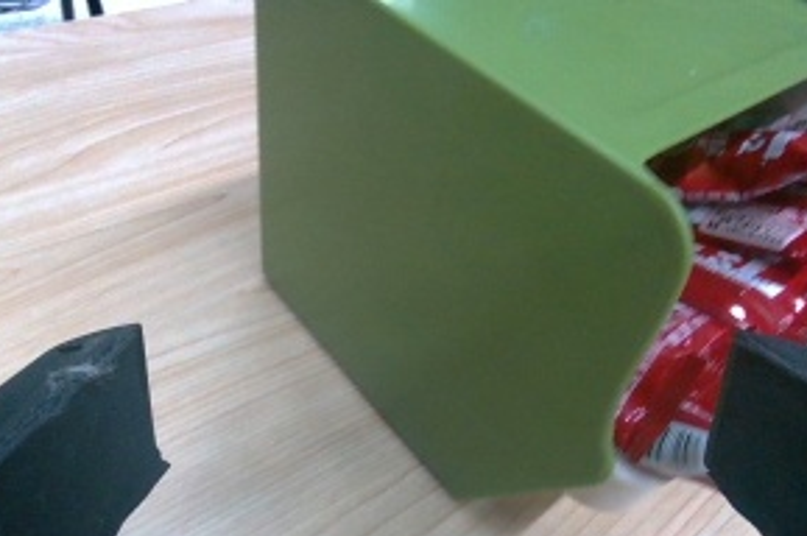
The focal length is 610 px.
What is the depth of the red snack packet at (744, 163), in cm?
17.3
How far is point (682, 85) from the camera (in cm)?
12.8
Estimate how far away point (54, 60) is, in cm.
33.7
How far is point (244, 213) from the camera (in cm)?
27.4
